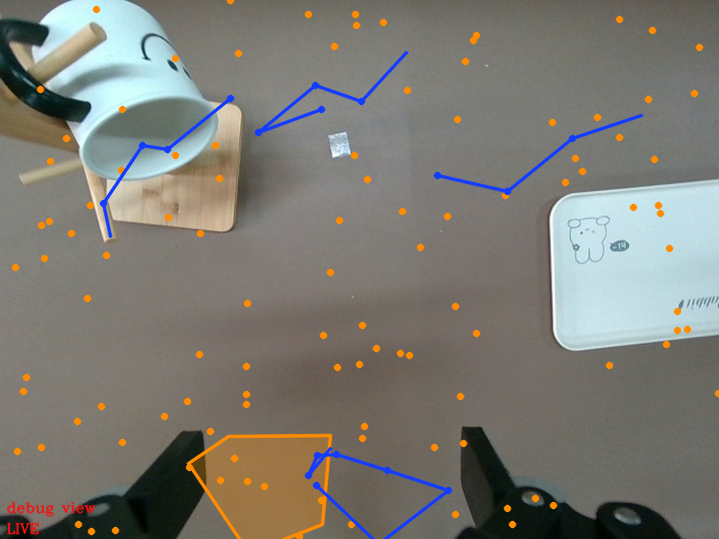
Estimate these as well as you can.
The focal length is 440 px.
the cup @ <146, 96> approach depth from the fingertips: 11.6 centimetres
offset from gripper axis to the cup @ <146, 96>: left: 12.3 centimetres and up: 16.3 centimetres
